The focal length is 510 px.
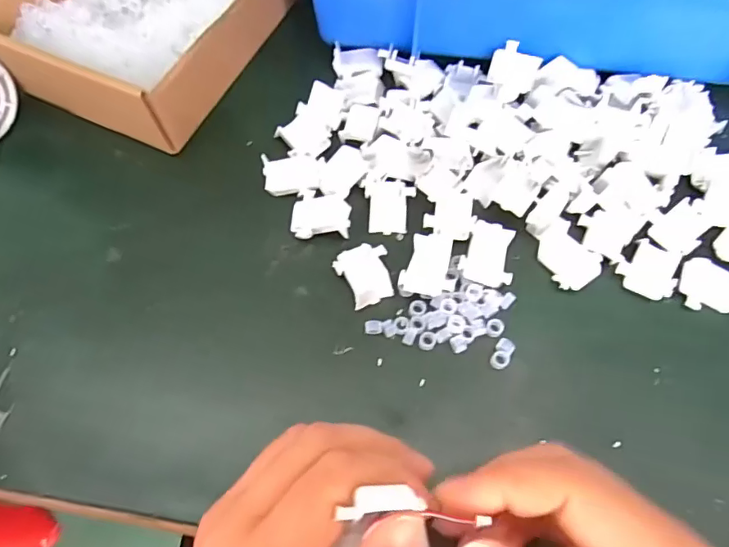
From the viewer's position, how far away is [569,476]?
0.165 meters

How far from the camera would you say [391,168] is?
306 mm

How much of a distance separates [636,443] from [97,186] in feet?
1.176

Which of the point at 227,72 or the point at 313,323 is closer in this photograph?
the point at 313,323

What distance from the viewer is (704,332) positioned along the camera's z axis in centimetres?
27.1

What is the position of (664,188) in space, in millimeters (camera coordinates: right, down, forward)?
(176, -50, 297)

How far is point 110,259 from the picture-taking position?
29.2cm

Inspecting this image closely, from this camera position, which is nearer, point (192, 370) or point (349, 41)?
point (192, 370)

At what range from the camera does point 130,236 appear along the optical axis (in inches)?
12.17

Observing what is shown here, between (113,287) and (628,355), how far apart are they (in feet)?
0.926

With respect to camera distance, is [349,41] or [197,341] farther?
[349,41]

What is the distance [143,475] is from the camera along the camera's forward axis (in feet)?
0.814

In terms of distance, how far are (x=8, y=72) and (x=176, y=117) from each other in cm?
12.0

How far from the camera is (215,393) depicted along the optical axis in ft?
0.864

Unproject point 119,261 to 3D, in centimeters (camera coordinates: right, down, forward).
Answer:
(-14.1, -0.7, 29.3)

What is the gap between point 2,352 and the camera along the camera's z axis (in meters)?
0.271

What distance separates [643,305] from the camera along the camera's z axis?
0.276 m

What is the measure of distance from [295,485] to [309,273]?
5.45 inches

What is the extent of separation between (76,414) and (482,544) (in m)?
0.209

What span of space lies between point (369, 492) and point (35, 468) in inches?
7.23

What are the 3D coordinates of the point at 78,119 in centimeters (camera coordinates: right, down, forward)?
(-19.4, -10.4, 34.2)
